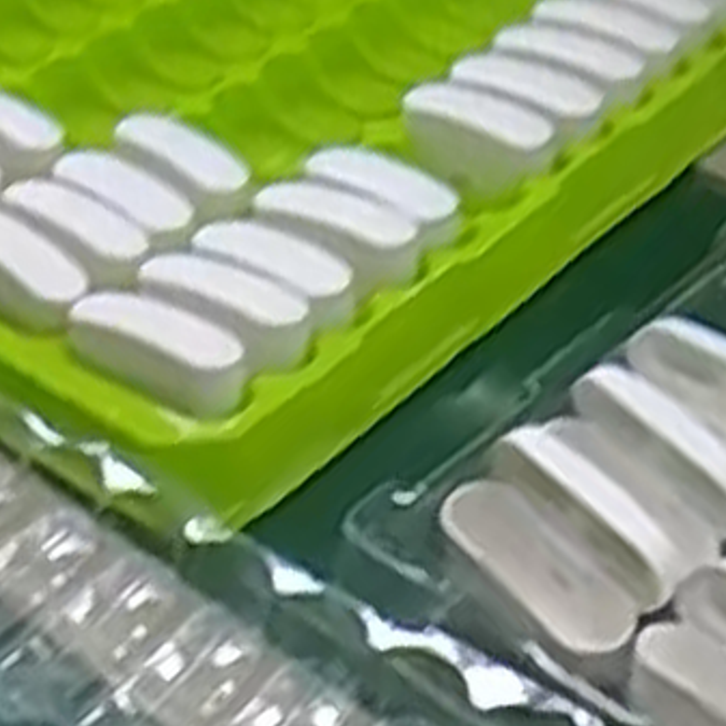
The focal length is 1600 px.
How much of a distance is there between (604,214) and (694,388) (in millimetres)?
116

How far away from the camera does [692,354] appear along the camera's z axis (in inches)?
20.47

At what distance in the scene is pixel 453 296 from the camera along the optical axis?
1.847 feet

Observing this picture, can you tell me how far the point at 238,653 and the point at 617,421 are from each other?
0.439 ft

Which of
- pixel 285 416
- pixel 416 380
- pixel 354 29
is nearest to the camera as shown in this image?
pixel 285 416

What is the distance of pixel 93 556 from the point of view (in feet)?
1.556

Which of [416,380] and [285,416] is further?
[416,380]

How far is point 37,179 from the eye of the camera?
58.4 cm

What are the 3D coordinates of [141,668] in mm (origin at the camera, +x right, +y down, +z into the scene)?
(-61, 84, 443)

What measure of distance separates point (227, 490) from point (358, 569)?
54 millimetres

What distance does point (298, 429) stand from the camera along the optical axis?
19.95 inches

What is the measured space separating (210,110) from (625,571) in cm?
28.8

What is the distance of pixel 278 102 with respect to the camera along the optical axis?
665 mm

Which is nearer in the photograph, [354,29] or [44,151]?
[44,151]

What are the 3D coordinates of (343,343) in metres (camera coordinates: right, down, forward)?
(-0.006, -0.006, 0.529)

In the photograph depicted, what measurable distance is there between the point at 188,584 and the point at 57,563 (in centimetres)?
4.0

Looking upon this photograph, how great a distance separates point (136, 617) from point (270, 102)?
274mm

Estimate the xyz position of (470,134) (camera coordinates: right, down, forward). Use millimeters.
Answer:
(41, -87, 615)

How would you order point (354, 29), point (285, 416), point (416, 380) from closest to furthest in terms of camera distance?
point (285, 416) < point (416, 380) < point (354, 29)

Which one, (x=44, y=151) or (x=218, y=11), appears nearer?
(x=44, y=151)

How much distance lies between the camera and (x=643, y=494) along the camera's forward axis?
0.488m

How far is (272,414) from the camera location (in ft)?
1.636

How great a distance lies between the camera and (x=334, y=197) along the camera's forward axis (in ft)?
1.892
